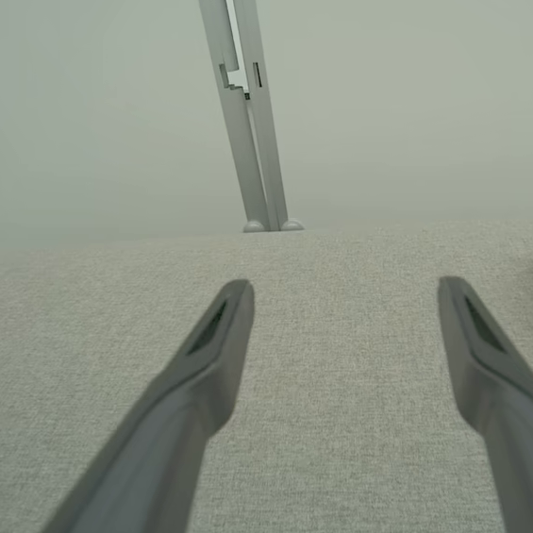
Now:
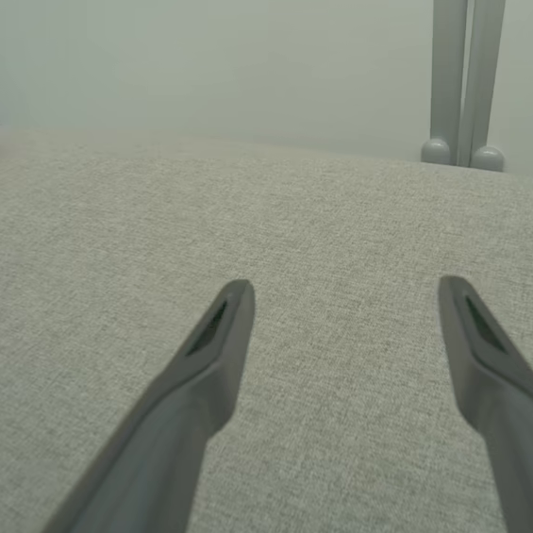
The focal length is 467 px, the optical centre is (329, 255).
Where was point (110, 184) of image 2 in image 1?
[1, 282]
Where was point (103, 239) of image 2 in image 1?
[9, 313]
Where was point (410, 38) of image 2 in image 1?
[215, 154]
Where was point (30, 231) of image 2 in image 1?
out of view
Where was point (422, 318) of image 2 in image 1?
hidden
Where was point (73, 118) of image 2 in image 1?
out of view
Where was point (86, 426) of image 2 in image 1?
[34, 398]
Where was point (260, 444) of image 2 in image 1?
[142, 376]
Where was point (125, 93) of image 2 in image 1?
out of view
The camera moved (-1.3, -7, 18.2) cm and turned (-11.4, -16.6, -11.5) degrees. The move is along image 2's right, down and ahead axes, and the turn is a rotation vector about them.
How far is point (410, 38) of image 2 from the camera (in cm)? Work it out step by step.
Match in image 1: (215, 154)
Lens distortion: small
Without the rotation = (215, 154) rotated by (11.4, 16.6, 11.5) degrees = (382, 46)
Disparity in x = 382 - 410 = -28 px
Pixels from centre = 382 - 329 = 53 px
Depth = (focal length · move right - pixels from centre · move ahead) / disparity = (467 · (-1.3) - 53 · 18.2) / (-28) = (-607.1 - 964.6) / (-28) = -1571.7 / (-28) = 56.1 cm
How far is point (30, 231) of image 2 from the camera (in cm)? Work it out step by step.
Match in image 1: out of view, so can't triangulate
Estimated depth ≈ 29.9 cm
